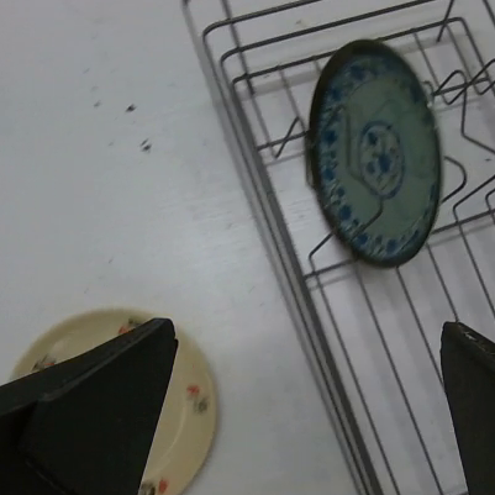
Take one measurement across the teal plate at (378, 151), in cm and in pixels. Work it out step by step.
True size ≈ 14.8 cm
Edge pixels: (351, 43), (395, 265)
Apparent size = √((395 − 351)² + (265 − 43)²) = 226 px
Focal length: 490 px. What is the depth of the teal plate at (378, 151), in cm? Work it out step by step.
Distance = focal length × true size ÷ apparent size = 490 × 14.8 ÷ 226 = 32.1 cm
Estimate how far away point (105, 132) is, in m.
0.397
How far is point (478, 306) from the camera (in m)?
0.398
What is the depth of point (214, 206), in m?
0.394
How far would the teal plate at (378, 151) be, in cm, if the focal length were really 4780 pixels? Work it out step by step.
Distance = focal length × true size ÷ apparent size = 4780 × 14.8 ÷ 226 = 313.0 cm
